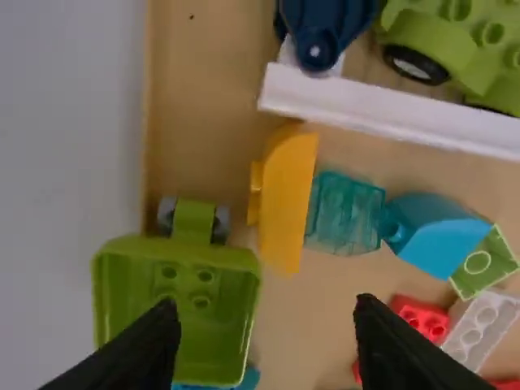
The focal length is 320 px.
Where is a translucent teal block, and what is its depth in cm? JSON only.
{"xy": [345, 205], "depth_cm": 15.0}
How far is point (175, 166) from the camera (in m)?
0.157
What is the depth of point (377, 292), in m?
0.189
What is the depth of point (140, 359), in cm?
6.6
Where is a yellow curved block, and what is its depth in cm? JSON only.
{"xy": [282, 176], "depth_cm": 12.9}
